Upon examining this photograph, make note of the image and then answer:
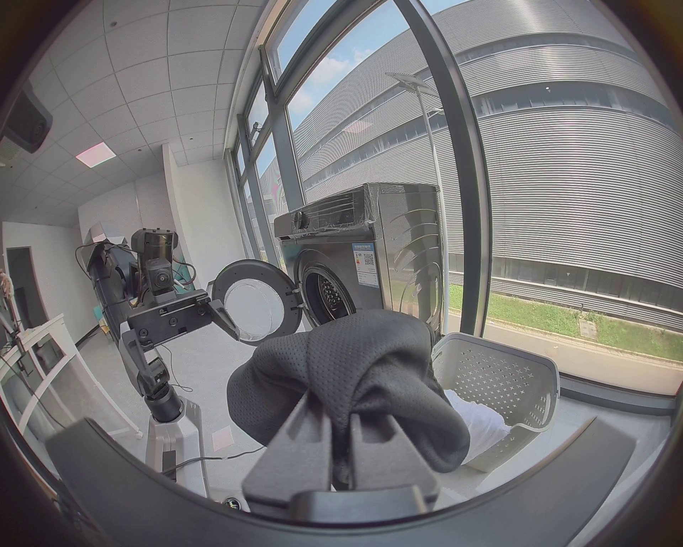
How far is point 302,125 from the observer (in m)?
1.39

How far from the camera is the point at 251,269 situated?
79.6cm

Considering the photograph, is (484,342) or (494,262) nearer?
(484,342)

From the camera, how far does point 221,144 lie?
120.87 inches

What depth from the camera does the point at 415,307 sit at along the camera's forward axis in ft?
1.94

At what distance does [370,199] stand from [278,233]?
0.53 metres

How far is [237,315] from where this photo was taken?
810 millimetres

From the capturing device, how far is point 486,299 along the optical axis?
27.25 inches

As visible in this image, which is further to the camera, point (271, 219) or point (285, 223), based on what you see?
point (271, 219)

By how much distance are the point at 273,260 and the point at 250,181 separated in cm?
138.1

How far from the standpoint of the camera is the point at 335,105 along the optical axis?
1.02 meters

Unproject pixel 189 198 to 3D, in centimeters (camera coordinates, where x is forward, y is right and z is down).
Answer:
(339.4, -350.6, -175.2)

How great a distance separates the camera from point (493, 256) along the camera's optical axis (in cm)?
62.6

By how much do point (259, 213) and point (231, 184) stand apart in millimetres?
1763

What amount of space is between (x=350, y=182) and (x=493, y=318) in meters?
1.15

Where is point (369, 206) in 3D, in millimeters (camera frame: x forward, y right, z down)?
(399, 65, -151)

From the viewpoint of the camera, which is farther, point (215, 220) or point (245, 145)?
point (215, 220)
